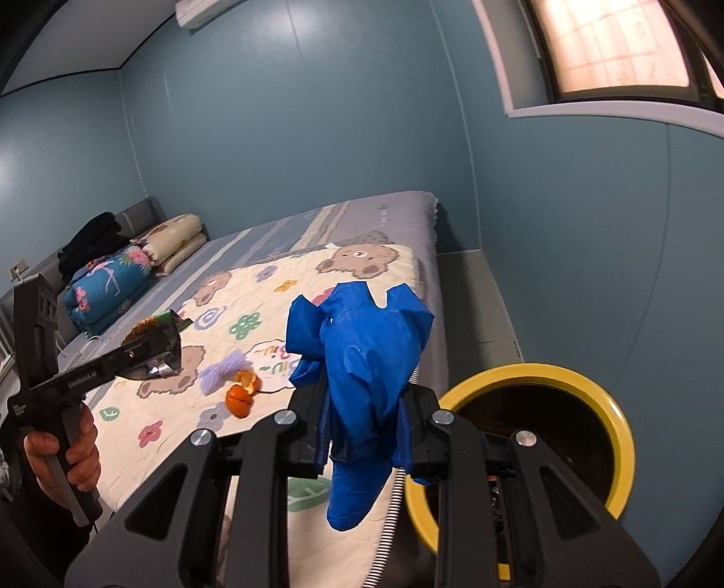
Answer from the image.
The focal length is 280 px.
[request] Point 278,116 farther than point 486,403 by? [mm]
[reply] 1167 mm.
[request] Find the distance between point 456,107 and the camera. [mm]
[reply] 1290 mm.
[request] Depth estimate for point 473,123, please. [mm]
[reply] 1158 mm.
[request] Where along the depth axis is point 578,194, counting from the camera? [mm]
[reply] 401 mm.
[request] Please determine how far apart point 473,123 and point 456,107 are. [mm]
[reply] 246 mm.
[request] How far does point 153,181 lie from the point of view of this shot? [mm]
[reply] 1861 mm.
